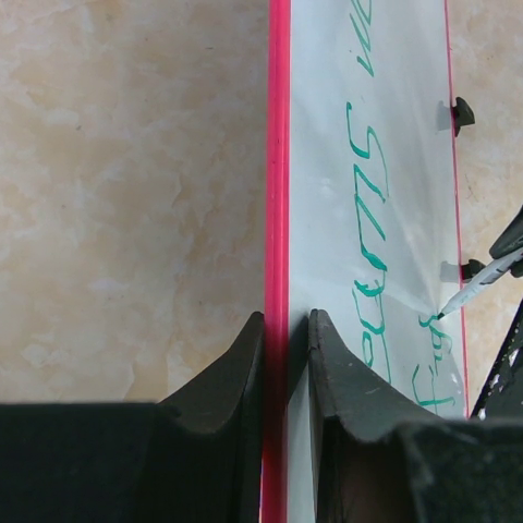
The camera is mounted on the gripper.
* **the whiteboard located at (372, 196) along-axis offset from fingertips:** 7.7 cm.
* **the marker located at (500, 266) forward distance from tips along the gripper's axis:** 9.3 cm.
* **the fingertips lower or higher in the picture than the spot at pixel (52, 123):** Lower.
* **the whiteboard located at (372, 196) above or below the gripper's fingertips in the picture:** Above.
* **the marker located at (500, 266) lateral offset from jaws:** Right by 12.3 cm.
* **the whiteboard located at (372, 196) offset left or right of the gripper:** Right by 3.7 cm.
